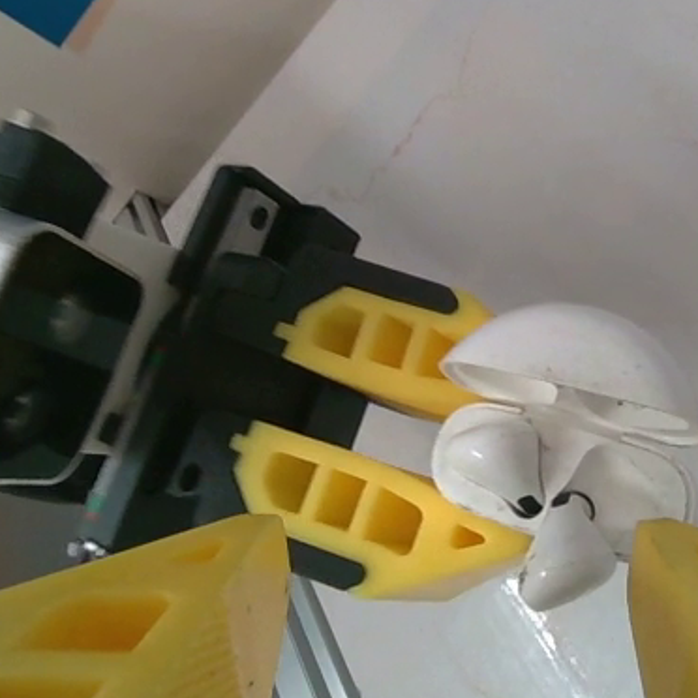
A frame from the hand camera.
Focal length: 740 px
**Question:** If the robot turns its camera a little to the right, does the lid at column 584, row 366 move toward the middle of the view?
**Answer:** Yes

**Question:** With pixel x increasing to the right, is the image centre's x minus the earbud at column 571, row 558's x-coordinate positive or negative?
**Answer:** Negative

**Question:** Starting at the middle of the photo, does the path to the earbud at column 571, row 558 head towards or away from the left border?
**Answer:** Away from

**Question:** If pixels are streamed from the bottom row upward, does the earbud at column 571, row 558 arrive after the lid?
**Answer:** No

